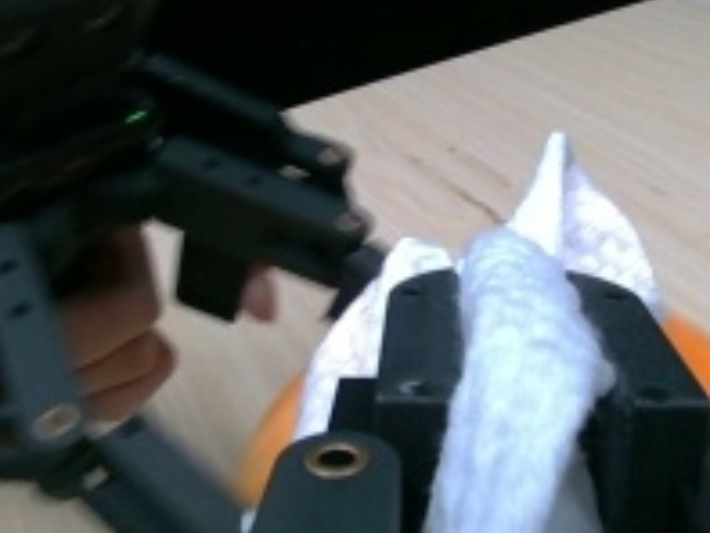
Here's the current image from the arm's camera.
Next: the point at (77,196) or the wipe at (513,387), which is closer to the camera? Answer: The wipe at (513,387)
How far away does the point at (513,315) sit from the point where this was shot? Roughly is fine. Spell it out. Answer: Eighty-five millimetres
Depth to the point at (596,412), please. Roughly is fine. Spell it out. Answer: Seventy-eight millimetres
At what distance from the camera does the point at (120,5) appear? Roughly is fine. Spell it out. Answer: One hundred sixty-seven millimetres
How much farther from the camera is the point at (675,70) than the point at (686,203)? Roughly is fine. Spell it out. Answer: One hundred thirty millimetres
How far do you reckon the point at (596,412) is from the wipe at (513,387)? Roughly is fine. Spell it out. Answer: Ten millimetres
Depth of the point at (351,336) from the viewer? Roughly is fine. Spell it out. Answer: One hundred thirteen millimetres
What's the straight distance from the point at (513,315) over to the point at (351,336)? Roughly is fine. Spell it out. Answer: Thirty-four millimetres
